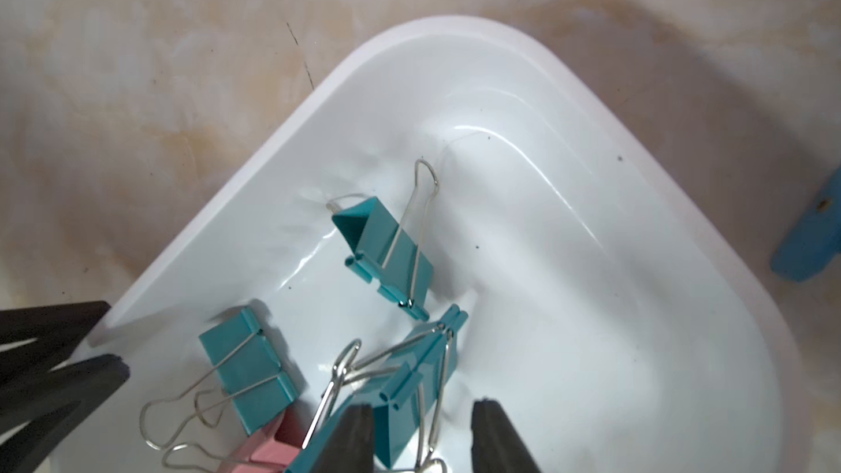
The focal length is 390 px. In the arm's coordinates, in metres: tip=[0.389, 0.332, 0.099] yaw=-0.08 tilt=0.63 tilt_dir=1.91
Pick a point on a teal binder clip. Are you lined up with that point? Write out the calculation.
Teal binder clip: pixel (388, 260)
Where the gripper would land if it went straight down: (469, 355)
Gap right in the picture: about -0.024 m
Gap up in the picture: about 0.039 m
Picture right, in the arm's axes = (cos(yaw), sin(yaw)) = (cos(-0.08), sin(-0.08)) = (0.997, -0.080)
Picture up, in the arm's axes = (-sin(yaw), cos(yaw)) = (0.080, 0.997)
Move = gap right * picture right + gap up * picture up = -0.024 * (0.997, -0.080) + 0.039 * (0.080, 0.997) = (-0.021, 0.041) m
Goal = tip + move = (0.389, 0.332) + (-0.021, 0.041) = (0.368, 0.373) m
Length of the move = sqrt((-0.021)^2 + 0.041^2) = 0.046 m
Lined up (within 0.02 m)? 0.046 >= 0.02, so no
